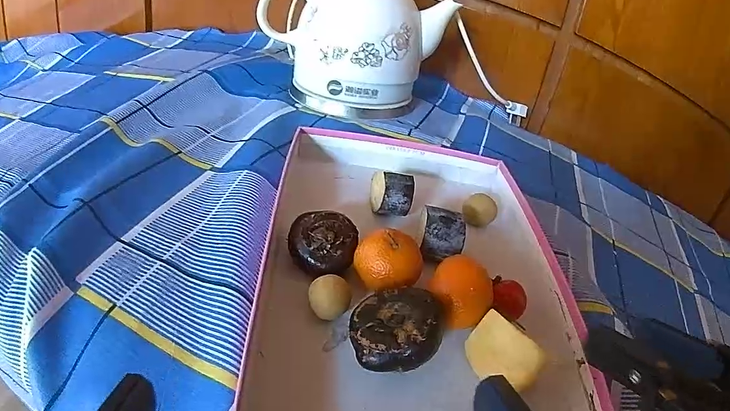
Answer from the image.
Can I get the width of the dark brown fruit at (398, 326)? Reply in plain English.
The real width of the dark brown fruit at (398, 326) is roughly 4.7 centimetres.
Where along the depth axis is the blue checked cloth, counting from the camera? Reply in plain English.
From where the picture was taken, the blue checked cloth is about 26.2 centimetres away.
distance from camera to the dark brown fruit at (398, 326)? Reply in plain English.
The dark brown fruit at (398, 326) appears at a camera distance of 18.8 centimetres.
Work out whether the small red fruit at (511, 300) or the white kettle is the more distant one. Reply in plain English.
Of the small red fruit at (511, 300) and the white kettle, the more remote from the camera is the white kettle.
